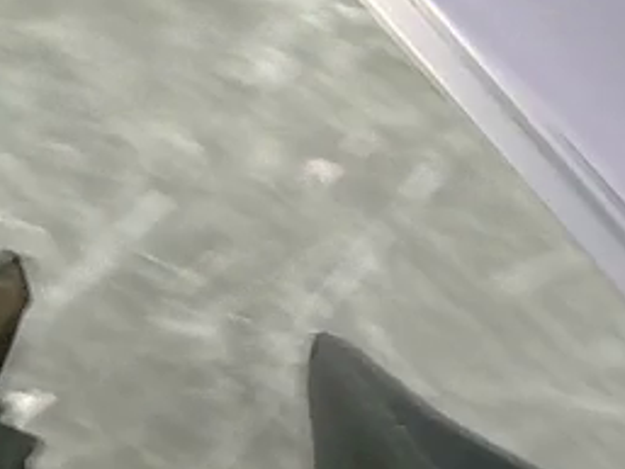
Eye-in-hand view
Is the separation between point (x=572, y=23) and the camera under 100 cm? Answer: yes
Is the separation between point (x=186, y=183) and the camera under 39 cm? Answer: no
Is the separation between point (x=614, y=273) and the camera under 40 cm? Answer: no
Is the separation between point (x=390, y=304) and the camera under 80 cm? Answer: yes
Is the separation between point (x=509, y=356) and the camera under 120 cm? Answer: yes
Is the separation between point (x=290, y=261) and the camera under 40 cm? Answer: no
